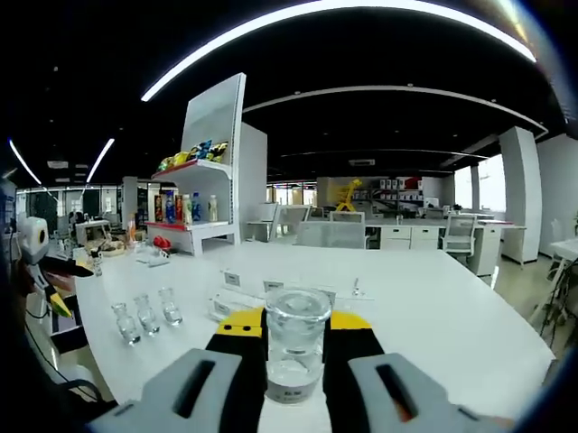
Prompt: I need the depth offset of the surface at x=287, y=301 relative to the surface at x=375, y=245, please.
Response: -2.37m

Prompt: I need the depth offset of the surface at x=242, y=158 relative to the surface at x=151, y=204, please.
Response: -2.96m

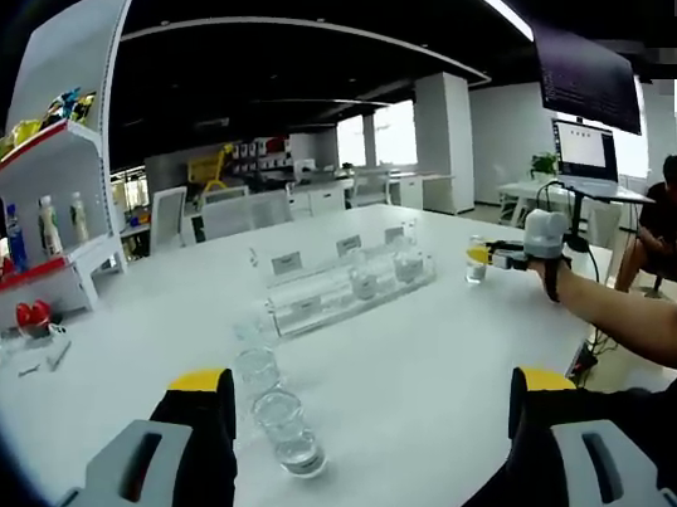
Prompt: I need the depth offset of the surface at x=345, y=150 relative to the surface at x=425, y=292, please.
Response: 5.25m

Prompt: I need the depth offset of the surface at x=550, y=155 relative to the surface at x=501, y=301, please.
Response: 1.69m

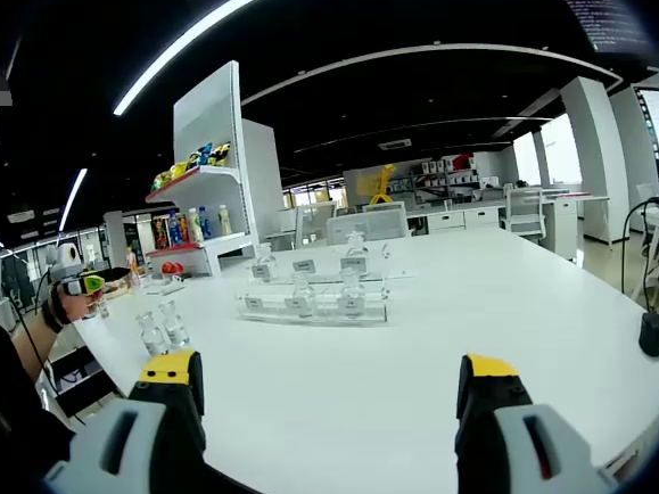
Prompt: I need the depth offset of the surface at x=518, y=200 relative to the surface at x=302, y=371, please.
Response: 1.61m

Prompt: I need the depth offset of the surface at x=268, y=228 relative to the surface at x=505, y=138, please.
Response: -1.21m

